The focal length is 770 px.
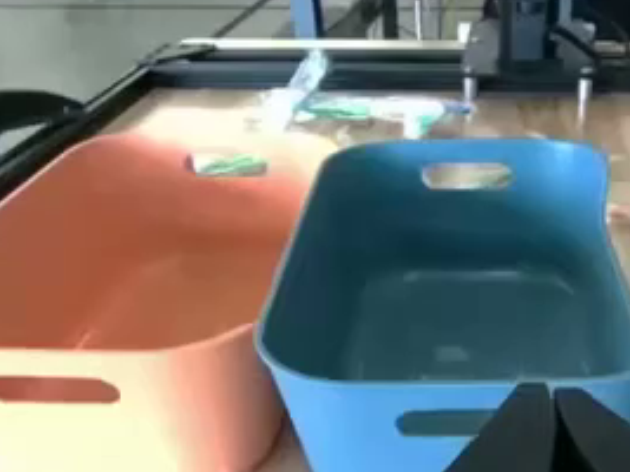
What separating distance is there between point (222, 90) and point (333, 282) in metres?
0.462

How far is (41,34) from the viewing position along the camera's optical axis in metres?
4.530

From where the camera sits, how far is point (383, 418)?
250 mm

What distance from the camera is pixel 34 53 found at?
4.185m

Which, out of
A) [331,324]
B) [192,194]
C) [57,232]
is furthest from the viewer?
[192,194]

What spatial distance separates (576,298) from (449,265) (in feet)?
0.253

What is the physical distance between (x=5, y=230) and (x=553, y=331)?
0.265 metres

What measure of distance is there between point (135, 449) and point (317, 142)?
0.207 metres

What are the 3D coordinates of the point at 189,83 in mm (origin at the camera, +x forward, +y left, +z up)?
(825, 119, 150)

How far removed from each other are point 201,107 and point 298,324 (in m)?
0.480

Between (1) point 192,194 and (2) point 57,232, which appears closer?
(2) point 57,232

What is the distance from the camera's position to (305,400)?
0.849 ft

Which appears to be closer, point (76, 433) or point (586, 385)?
point (586, 385)

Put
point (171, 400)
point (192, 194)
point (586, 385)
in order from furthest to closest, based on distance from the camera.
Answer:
point (192, 194)
point (171, 400)
point (586, 385)

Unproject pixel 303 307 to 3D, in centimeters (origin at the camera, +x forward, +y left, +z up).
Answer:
(33.1, 0.4, -3.1)

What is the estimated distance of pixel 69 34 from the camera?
448.6cm

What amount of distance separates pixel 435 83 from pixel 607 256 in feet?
1.440

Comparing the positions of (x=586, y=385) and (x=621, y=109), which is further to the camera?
(x=621, y=109)

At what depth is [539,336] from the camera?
0.374 metres

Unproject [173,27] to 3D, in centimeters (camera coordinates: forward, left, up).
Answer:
(447.9, 72.4, 111.3)

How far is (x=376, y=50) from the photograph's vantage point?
848 millimetres

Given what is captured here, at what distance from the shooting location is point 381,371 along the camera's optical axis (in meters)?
0.369

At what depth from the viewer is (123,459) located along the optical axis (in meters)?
0.309
